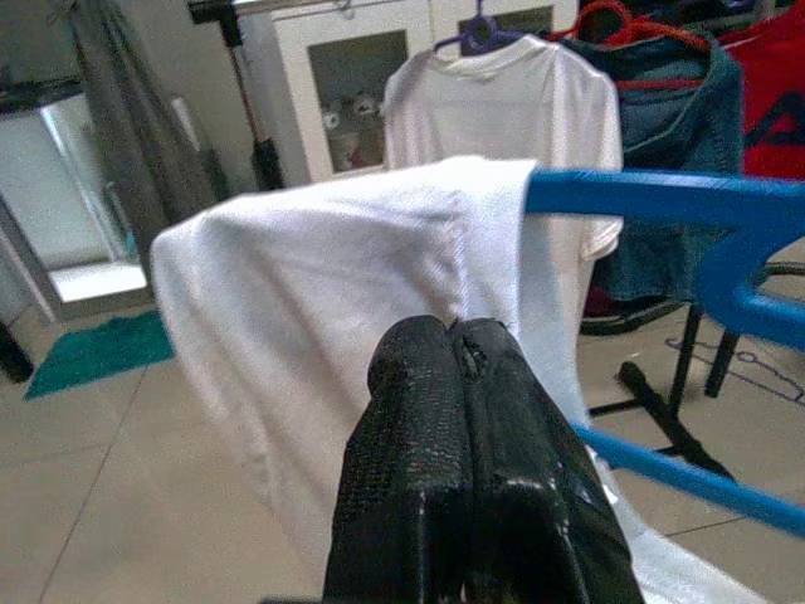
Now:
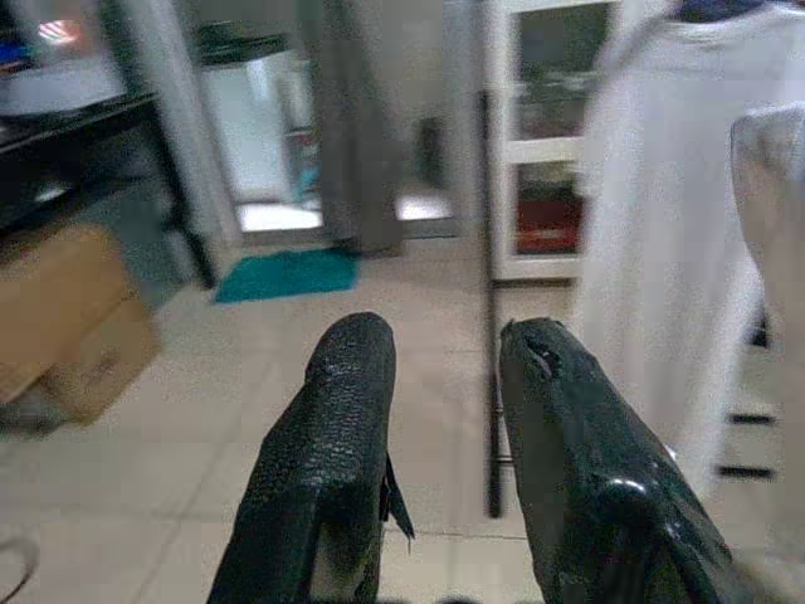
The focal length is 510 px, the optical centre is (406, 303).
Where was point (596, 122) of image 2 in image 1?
[392, 158]
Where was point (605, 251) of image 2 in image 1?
hidden
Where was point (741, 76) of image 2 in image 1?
[508, 106]
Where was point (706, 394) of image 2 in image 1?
hidden
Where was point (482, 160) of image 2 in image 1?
hidden
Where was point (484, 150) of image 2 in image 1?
hidden
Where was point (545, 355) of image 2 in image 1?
on the gripper
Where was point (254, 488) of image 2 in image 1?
on the gripper
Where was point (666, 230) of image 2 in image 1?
hidden
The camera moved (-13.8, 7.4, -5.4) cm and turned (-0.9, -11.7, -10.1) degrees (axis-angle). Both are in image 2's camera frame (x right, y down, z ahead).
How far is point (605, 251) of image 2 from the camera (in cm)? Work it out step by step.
Same point in image 1: hidden, so can't triangulate
Estimated depth ≈ 92.4 cm
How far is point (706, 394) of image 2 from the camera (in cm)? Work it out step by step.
Same point in image 1: hidden, so can't triangulate
Estimated depth ≈ 83.8 cm
